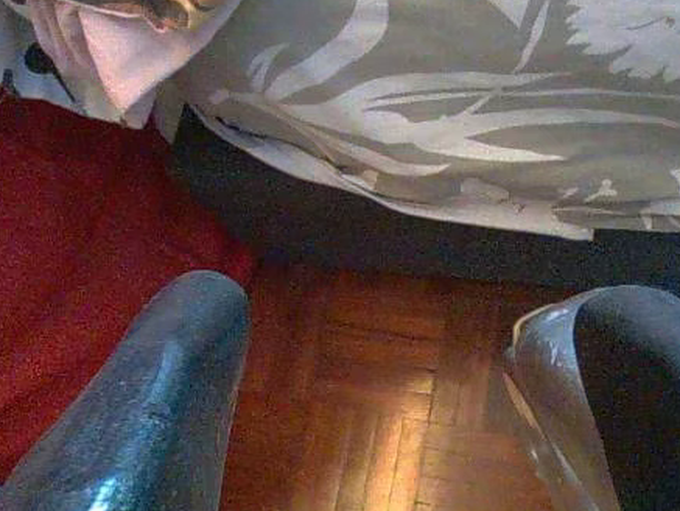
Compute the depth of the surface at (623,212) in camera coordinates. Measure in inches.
15.1 inches.
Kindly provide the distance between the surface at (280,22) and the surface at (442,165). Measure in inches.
4.9 inches.
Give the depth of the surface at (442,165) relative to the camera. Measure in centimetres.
37.1 centimetres.
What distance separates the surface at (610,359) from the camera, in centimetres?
8.9 centimetres.
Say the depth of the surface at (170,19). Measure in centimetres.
27.5 centimetres.
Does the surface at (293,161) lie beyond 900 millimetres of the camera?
Nope.
